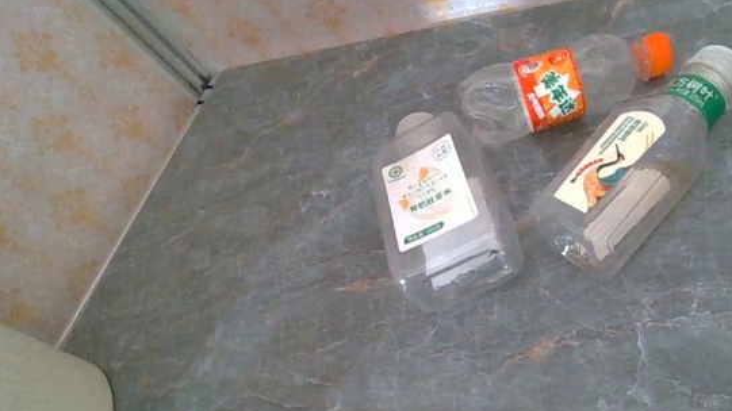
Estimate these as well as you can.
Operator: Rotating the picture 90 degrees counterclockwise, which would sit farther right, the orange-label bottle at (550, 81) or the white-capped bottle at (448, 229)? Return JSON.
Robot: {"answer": "the white-capped bottle"}
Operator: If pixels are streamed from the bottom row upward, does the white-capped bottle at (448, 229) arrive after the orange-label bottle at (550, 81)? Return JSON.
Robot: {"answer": "no"}
